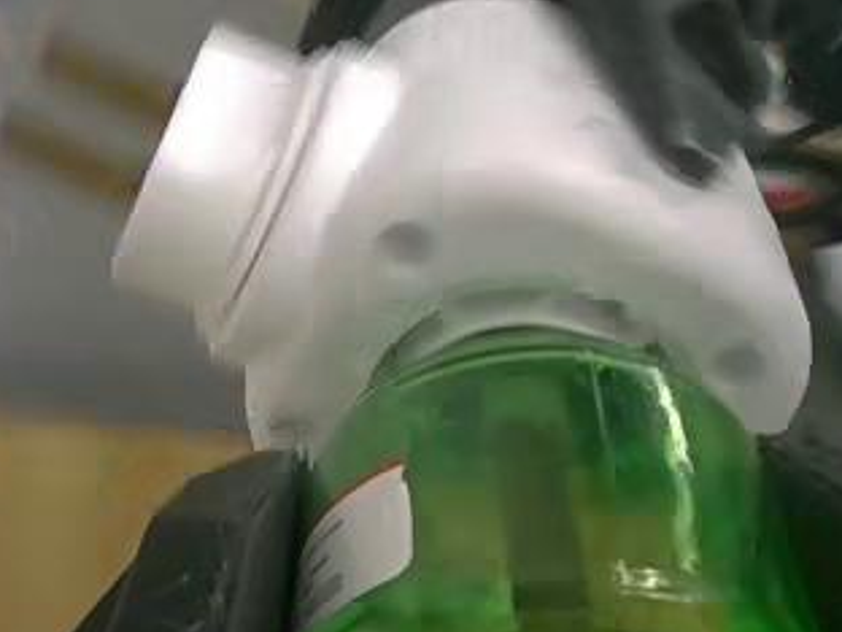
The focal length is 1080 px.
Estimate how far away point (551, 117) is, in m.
0.103
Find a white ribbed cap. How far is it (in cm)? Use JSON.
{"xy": [201, 209], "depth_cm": 9.8}
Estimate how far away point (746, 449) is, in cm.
8.6
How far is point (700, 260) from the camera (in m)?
0.094
